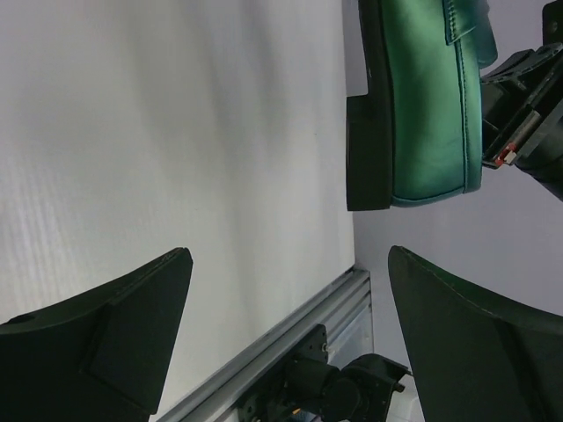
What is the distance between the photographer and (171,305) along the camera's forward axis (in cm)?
12.6

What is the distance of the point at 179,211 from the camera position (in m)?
0.31

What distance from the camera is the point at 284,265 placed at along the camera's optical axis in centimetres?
45.9

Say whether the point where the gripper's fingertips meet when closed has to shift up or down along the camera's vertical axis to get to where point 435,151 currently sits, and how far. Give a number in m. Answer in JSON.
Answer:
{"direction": "up", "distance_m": 0.060}

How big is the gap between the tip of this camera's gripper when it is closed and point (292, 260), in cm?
33.0

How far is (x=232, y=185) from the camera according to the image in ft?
1.21

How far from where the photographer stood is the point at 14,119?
8.18 inches

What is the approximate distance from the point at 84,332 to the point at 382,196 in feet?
0.71

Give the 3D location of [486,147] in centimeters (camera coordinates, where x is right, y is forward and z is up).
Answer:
(16.4, 27.7, 5.2)

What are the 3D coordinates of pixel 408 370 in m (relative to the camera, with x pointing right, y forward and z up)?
(0.148, 0.411, -0.192)

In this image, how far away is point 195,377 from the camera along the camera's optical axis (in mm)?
335

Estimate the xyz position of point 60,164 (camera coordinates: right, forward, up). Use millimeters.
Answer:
(-152, 229, 32)

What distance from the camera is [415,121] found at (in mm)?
227

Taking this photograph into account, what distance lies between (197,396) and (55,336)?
13.30 inches

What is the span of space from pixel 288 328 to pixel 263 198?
206mm

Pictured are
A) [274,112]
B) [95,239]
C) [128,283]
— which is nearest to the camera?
[128,283]

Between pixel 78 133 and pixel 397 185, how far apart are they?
0.754 ft

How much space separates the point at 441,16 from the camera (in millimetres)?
202

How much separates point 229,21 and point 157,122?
0.15 metres

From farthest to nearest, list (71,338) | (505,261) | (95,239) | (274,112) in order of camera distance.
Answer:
(505,261) > (274,112) > (95,239) > (71,338)

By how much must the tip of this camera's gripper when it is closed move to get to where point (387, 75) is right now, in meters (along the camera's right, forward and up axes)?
(0.064, 0.068, 0.106)

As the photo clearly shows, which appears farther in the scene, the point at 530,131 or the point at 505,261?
the point at 505,261

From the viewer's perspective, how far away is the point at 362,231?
71.1cm

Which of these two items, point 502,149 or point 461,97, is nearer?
point 461,97

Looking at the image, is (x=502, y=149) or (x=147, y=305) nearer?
(x=147, y=305)

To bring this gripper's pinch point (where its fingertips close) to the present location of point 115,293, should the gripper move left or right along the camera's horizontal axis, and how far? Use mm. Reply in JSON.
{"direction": "left", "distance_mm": 48}

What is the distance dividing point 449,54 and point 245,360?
381 millimetres
